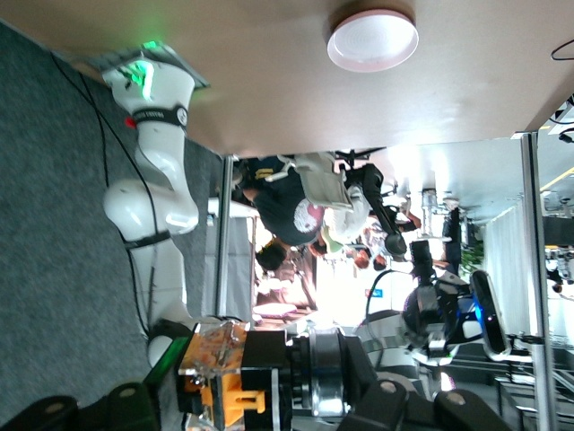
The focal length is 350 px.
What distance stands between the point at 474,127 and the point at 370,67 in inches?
22.92

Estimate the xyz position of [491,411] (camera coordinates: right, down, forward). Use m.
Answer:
(0.056, 0.053, 0.096)

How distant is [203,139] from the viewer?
1368 mm

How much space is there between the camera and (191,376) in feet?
0.430

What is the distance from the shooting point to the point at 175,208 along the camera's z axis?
791 mm

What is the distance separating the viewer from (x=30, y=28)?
72.6 cm

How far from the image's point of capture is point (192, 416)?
0.129 m

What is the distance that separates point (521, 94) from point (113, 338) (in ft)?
4.466

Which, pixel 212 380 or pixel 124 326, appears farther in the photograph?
pixel 124 326

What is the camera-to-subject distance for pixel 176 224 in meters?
0.803

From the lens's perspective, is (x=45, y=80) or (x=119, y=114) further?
(x=119, y=114)

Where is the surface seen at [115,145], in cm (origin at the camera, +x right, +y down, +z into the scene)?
(-52.0, -22.1, 102.8)

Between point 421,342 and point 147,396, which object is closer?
point 147,396

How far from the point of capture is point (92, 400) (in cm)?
95.0

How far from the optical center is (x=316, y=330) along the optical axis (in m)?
0.147

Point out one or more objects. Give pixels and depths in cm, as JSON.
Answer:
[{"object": "orange switch", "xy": [220, 377], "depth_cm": 12.1}]

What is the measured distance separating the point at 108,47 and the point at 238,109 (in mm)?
404

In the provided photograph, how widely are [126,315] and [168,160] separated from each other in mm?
546
